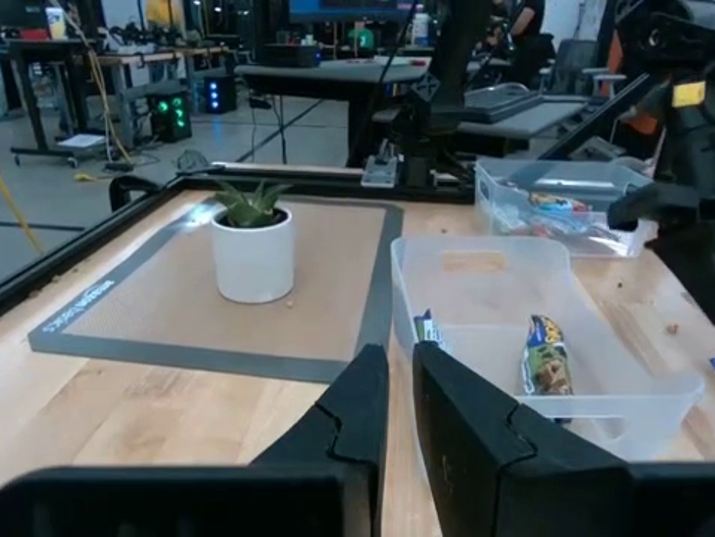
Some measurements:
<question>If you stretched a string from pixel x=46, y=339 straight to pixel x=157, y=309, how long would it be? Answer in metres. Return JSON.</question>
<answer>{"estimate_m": 0.089}</answer>
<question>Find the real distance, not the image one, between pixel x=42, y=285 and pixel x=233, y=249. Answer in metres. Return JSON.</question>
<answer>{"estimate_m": 0.206}</answer>
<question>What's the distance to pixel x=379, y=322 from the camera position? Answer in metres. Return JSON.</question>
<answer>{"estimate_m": 0.426}</answer>
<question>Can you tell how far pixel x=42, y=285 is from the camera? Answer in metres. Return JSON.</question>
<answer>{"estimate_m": 0.467}</answer>
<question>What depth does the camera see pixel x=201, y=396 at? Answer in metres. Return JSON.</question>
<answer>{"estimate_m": 0.335}</answer>
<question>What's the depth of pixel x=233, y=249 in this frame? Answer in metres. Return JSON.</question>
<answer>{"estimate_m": 0.427}</answer>
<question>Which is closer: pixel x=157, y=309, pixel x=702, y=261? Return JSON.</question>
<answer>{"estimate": "pixel x=702, y=261"}</answer>
